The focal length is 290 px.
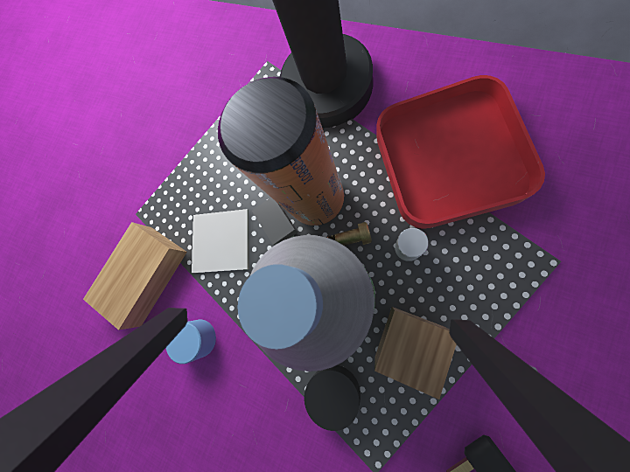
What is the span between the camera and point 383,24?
1.889 feet

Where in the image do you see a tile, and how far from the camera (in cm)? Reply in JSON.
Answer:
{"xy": [220, 241], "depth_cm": 28.2}

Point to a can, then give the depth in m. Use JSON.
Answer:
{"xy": [282, 148], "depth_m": 0.139}

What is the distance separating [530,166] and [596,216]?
6.2 centimetres

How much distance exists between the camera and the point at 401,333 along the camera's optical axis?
0.198 m

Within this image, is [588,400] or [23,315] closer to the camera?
[588,400]

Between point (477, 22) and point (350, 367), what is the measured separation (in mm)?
602

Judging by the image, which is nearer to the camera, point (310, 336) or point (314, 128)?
point (310, 336)

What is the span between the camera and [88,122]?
35.3 cm

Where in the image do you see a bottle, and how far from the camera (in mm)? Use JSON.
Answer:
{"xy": [297, 303], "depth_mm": 104}

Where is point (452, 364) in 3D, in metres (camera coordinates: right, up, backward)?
(0.107, -0.100, -0.226)

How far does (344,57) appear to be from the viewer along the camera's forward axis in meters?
0.248

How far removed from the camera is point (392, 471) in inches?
8.81

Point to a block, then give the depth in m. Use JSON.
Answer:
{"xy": [415, 352], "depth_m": 0.194}

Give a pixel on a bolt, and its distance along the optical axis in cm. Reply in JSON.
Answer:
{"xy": [353, 235], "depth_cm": 24.5}

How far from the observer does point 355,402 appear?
219mm

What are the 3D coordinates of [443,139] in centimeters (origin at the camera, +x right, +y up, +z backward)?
(11.2, 8.5, -25.5)

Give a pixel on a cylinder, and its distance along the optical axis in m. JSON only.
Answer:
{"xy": [411, 244], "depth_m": 0.218}

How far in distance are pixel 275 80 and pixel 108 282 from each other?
248 mm

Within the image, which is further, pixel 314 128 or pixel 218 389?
pixel 218 389

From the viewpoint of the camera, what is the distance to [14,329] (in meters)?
0.322

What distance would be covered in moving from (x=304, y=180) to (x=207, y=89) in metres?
0.236

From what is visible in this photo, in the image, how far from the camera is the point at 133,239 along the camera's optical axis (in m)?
0.276
